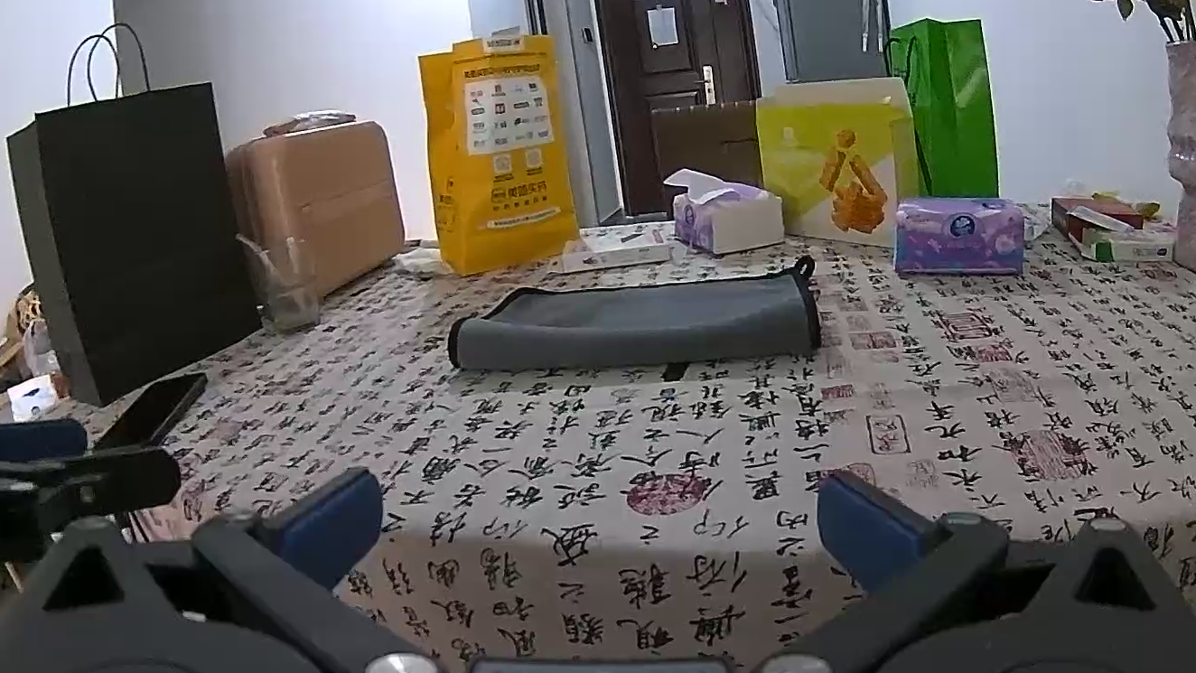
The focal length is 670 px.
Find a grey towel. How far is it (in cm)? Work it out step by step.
Location: (673, 332)
Edge pixels: (449, 341), (815, 304)
Apparent size = √((815 - 449)² + (341 - 304)²) = 368 px
Physical size ≈ 29.1 cm
Depth = focal length · physical size / apparent size = 670 · 29.1 / 368 = 53.0 cm
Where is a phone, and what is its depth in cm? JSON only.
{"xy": [146, 422], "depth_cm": 50.2}
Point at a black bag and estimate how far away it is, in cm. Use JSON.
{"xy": [121, 190], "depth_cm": 58.9}
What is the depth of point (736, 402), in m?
0.434
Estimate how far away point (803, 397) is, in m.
0.427
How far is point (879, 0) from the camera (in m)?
2.940
